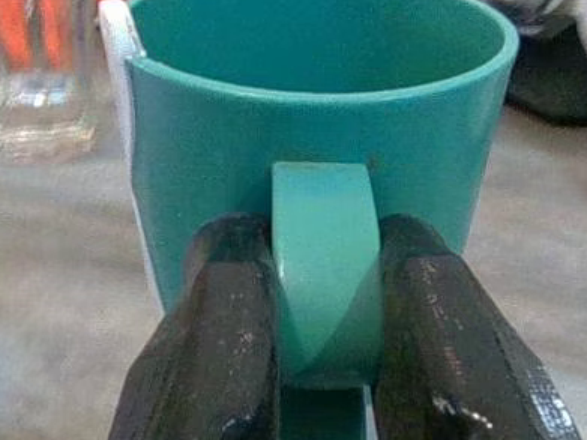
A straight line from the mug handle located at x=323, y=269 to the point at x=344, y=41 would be 98 mm long.
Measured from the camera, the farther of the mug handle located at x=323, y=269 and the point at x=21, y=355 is the point at x=21, y=355.
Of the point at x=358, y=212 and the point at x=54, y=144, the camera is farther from the point at x=54, y=144.
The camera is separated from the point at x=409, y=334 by 67 mm.
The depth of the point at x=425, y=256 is 76 mm.
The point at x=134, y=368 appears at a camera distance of 66 mm.
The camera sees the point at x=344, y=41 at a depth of 159 mm.
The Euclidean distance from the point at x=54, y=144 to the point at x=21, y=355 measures 139 mm.
